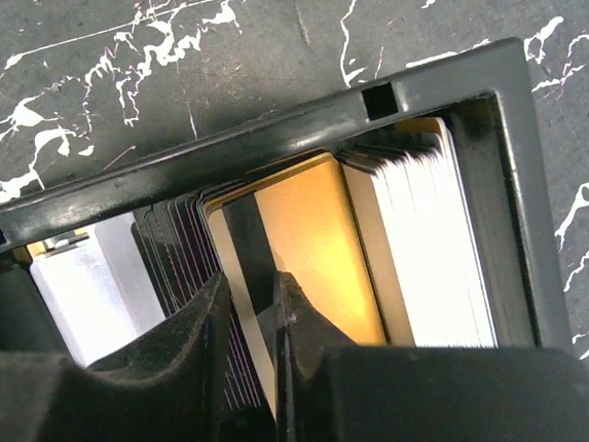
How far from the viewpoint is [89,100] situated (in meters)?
0.161

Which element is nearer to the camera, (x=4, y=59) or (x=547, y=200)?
(x=547, y=200)

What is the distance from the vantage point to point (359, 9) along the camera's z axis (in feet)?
0.552

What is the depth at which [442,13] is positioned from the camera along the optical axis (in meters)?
0.173

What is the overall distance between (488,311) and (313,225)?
58 millimetres

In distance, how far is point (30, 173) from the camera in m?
0.163

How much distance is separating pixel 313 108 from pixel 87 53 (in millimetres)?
104

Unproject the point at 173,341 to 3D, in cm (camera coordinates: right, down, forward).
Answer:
(-2.3, 2.3, 8.4)

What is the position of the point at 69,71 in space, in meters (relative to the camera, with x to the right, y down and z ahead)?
(-0.082, -0.054, 0.158)

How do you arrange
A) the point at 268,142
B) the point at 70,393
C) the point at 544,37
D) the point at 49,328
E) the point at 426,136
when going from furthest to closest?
the point at 544,37, the point at 49,328, the point at 426,136, the point at 268,142, the point at 70,393

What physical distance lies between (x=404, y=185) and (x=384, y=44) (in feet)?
0.246

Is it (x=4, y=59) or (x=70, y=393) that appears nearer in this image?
(x=70, y=393)

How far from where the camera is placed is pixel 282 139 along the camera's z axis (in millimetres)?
101

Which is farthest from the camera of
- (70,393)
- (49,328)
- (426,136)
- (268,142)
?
(49,328)

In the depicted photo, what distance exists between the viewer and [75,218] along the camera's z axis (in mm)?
100

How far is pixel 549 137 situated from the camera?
18.9 centimetres

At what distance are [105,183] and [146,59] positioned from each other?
8.1cm

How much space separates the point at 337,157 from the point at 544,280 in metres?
0.068

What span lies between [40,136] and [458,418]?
0.174 meters

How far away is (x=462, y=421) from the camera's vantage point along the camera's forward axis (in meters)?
0.030

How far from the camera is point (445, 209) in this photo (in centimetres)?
12.6

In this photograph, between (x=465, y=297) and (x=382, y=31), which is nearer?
(x=465, y=297)

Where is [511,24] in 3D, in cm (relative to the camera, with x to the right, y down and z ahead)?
(8.4, -7.7, 17.8)
